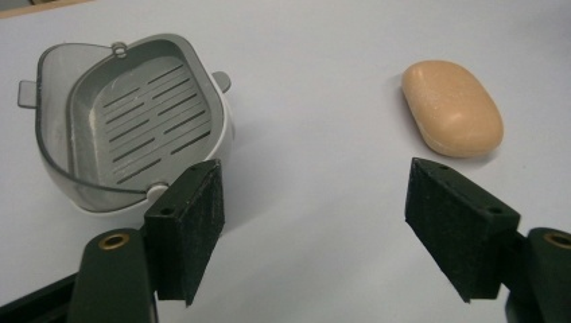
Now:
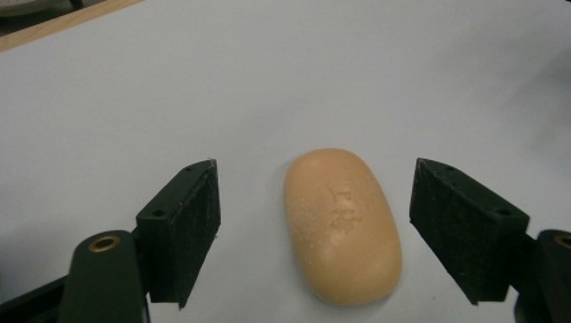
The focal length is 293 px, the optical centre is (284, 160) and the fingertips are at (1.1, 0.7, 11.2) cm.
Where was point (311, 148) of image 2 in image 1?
[419, 60]
